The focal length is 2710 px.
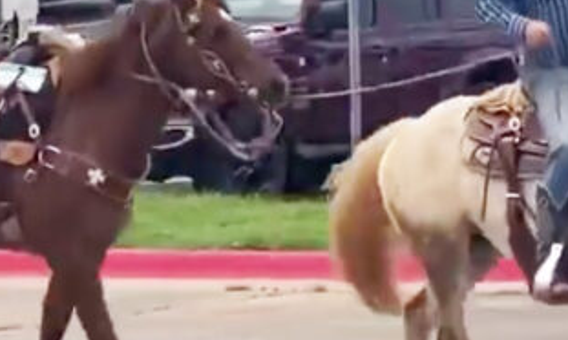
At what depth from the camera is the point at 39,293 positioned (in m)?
16.1

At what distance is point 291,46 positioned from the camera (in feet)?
66.0

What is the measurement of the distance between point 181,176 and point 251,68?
944cm

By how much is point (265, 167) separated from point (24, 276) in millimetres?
3726

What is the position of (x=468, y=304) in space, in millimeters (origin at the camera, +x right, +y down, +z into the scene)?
(1043, 760, 15314)

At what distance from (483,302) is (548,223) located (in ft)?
16.7

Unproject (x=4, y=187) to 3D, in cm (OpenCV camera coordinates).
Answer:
(-116, 7, 1134)

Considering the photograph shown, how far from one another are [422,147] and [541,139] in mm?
677

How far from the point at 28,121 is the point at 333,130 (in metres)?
8.79

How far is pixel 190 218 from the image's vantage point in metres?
17.9

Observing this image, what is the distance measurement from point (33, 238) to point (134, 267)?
5.24 metres

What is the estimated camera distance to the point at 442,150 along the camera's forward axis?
11.0 metres

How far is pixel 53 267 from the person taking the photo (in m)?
11.2

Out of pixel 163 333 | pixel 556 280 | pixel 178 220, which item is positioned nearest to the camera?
pixel 556 280

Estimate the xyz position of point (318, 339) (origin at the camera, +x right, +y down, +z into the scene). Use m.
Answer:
(0.18, 0.88, 14.18)

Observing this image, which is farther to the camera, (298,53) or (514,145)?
(298,53)

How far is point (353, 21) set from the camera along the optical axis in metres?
19.8

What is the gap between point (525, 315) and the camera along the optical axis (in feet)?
48.9

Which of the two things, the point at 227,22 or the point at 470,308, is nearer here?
the point at 227,22

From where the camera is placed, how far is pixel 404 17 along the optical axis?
21008mm

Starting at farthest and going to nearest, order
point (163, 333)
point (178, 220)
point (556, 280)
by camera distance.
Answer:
1. point (178, 220)
2. point (163, 333)
3. point (556, 280)

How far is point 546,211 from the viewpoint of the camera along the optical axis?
10.3m

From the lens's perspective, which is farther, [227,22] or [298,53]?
[298,53]
